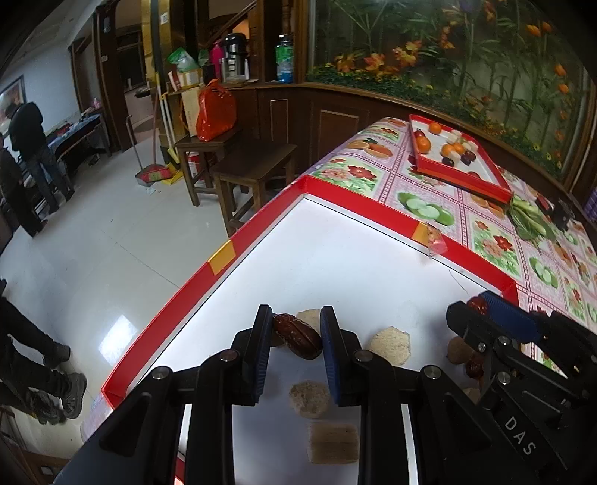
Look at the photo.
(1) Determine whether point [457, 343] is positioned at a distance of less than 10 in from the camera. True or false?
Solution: true
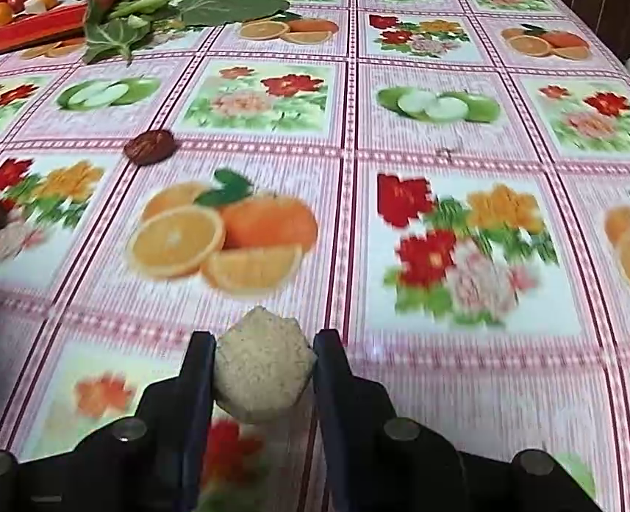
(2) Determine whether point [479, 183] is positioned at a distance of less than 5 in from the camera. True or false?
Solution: false
